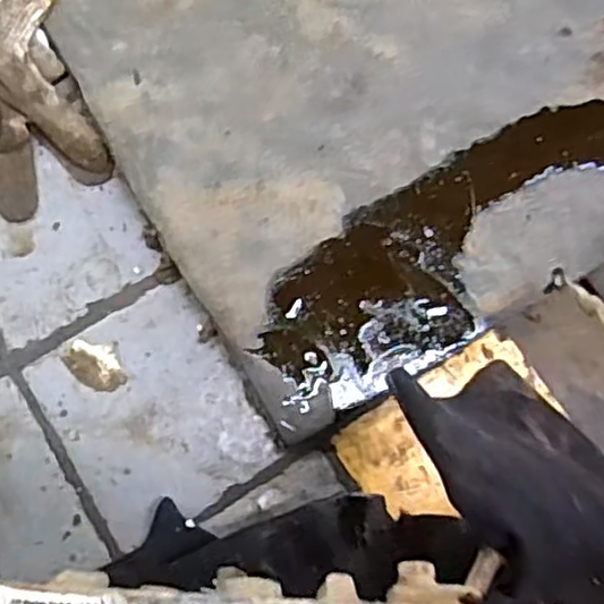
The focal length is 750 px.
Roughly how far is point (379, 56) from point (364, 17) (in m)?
0.038

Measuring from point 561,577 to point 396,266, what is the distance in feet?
0.866

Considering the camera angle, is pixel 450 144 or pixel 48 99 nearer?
pixel 48 99

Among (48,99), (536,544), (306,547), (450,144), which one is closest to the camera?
(536,544)

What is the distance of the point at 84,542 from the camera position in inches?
19.14

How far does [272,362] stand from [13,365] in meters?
0.180

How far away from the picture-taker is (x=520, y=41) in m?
0.615

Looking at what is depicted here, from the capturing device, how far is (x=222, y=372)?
52.0 cm

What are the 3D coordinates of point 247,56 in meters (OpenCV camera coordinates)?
(-0.042, -0.187, 0.561)

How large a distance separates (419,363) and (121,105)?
0.908 ft

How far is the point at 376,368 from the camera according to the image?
1.703ft

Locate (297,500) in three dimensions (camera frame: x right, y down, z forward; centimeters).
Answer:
(-0.5, 13.1, 51.2)

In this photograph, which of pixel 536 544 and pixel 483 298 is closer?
pixel 536 544

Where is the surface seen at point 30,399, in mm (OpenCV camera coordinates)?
(-187, 67, 501)

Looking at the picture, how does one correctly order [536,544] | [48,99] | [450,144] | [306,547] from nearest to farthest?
[536,544] < [306,547] < [48,99] < [450,144]

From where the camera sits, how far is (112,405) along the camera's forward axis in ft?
1.668

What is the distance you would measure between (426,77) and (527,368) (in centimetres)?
22.7

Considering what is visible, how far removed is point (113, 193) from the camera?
535 mm

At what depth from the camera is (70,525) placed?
0.488 metres

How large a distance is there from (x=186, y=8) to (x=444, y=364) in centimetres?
32.7

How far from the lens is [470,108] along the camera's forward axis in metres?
0.584

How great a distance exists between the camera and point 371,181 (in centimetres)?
55.4

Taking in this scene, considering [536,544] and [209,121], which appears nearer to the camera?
[536,544]
